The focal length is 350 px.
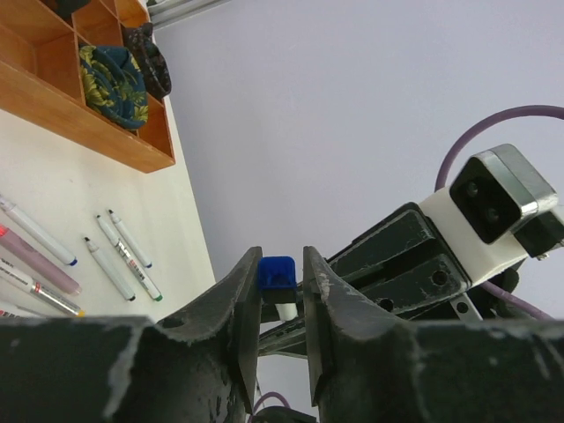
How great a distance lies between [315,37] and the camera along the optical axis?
688 mm

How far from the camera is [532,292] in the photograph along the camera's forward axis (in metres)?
0.59

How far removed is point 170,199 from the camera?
1.774ft

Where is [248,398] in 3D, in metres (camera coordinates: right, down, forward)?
(-0.010, 0.048, 0.087)

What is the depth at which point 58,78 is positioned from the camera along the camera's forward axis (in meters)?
0.33

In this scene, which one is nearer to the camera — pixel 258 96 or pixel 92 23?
pixel 92 23

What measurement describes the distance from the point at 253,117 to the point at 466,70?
1.367 feet

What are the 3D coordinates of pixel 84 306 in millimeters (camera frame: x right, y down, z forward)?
(-185, 87, 309)

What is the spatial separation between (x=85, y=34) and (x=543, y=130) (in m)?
0.74

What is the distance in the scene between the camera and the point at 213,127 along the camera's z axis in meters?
0.71

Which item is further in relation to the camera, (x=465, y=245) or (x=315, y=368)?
(x=465, y=245)

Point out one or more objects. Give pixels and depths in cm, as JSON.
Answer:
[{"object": "brown compartment tray", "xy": [106, 142], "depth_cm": 37.7}]

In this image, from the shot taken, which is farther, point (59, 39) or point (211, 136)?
point (211, 136)

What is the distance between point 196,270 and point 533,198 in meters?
0.48

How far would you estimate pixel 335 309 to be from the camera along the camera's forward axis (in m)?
0.08

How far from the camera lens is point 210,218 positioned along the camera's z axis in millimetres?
698

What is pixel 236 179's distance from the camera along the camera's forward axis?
696mm

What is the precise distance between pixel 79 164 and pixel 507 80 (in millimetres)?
706
